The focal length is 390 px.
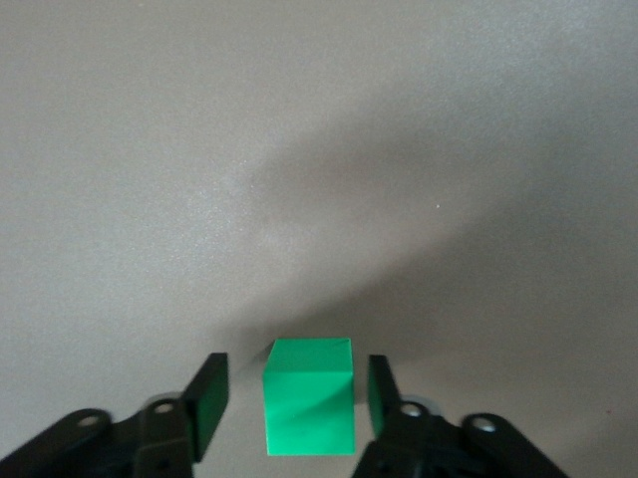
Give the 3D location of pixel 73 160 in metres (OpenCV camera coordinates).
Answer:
(-0.116, -0.039, 0.179)

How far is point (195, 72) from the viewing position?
0.562 ft

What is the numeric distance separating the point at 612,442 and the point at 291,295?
16.7cm

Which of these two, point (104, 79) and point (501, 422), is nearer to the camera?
point (501, 422)

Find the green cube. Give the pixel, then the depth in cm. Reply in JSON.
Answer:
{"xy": [310, 408], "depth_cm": 15.0}

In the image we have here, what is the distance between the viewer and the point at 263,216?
17.8 cm

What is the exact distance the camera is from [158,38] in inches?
6.70

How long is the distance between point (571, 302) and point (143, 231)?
0.201 meters

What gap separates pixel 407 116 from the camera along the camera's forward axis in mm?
169

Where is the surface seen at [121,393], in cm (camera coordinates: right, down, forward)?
(-10.1, 7.6, 19.2)

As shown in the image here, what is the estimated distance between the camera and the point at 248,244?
0.589 feet

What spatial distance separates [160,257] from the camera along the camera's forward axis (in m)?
0.183

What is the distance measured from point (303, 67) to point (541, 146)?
0.110 meters

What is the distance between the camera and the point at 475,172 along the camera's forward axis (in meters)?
0.170

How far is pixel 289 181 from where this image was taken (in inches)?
6.89

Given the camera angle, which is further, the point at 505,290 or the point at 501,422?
the point at 505,290

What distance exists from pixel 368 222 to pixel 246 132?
0.068 meters

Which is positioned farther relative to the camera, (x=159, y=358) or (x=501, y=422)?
(x=159, y=358)
